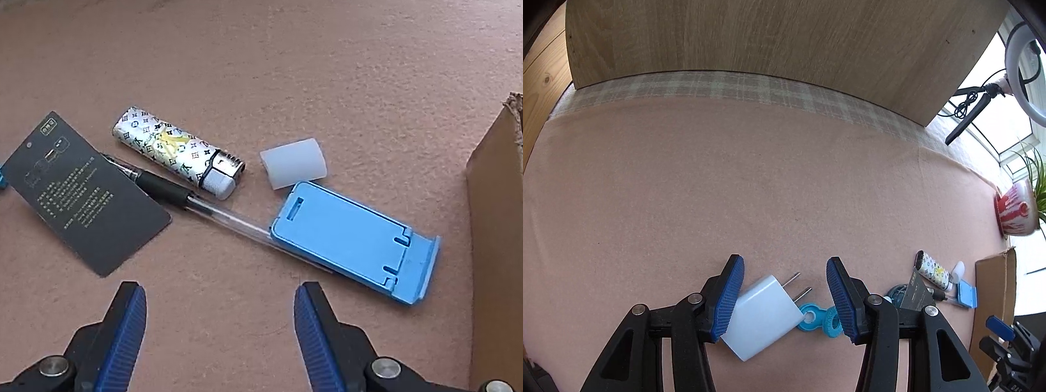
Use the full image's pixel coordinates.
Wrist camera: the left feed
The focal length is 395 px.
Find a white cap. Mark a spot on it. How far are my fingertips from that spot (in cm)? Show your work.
Where the fingertips would meet: at (221, 299), depth ~ 12.9 cm
White cap: at (292, 163), depth ~ 19.3 cm
Ahead = object depth - fingertip depth = 19.3 - 12.9 = 6.4 cm
Right of the fingertips ~ 3.6 cm
Down from the fingertips ~ -5.0 cm
Distance = sqrt(ahead**2 + right**2 + down**2) = sqrt(6.4**2 + 3.6**2 + (-5.0)**2) = 8.9 cm
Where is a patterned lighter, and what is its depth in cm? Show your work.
Pixel: (179, 152)
Edges: (168, 168), (187, 132)
Size in pixels = sqrt((187 - 168)**2 + (168 - 132)**2) = 41 px
Real size ~ 2.2 cm
Depth = focal length * real size / size in pixels = 395 * 2.2 / 41 = 21.2 cm
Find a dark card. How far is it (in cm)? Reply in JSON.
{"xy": [86, 194], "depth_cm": 20.8}
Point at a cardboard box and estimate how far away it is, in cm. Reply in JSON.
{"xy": [498, 156], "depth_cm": 13.6}
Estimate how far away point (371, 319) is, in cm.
16.5
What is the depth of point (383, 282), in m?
0.16
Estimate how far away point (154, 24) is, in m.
0.27
